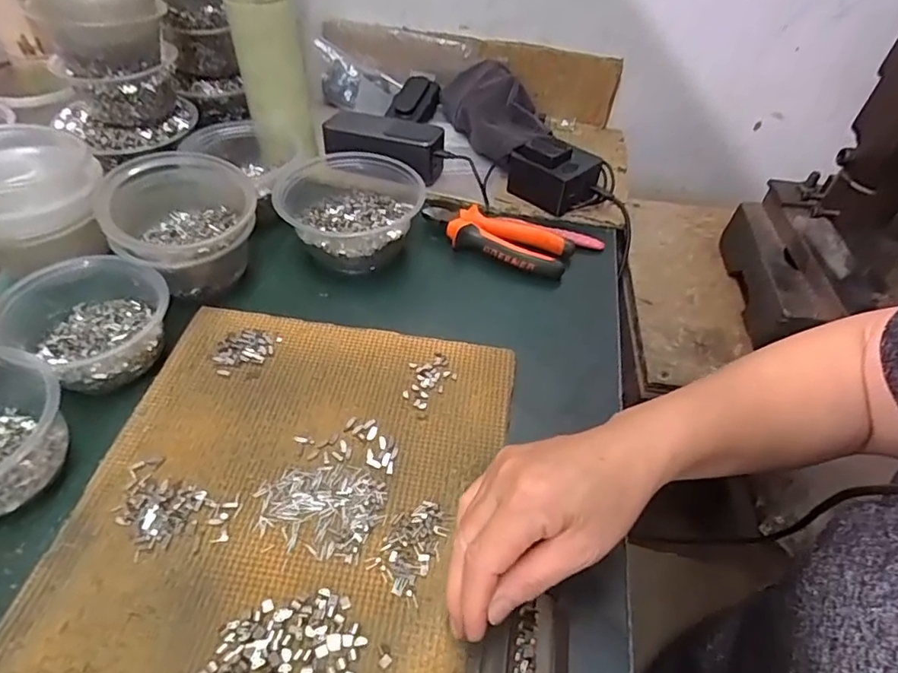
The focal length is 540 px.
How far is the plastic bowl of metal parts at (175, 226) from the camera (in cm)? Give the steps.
Opposite edges: (95, 216), (256, 216)
Real size ≈ 13.9 cm
Size in pixels = 256 - 95 = 161 px
Depth = focal length · real size / size in pixels = 540 · 13.9 / 161 = 46.6 cm
